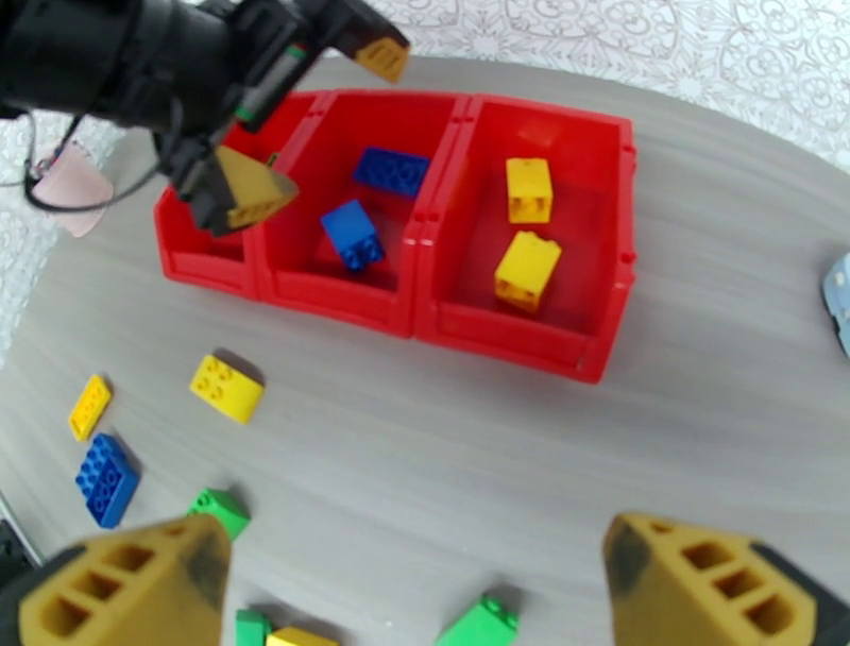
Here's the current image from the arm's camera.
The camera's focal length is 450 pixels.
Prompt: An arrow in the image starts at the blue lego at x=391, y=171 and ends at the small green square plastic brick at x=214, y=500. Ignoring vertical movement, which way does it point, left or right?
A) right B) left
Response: B

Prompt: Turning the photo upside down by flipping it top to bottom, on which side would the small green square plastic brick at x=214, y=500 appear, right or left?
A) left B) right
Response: A

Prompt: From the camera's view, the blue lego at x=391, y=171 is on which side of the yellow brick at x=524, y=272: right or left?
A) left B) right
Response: A

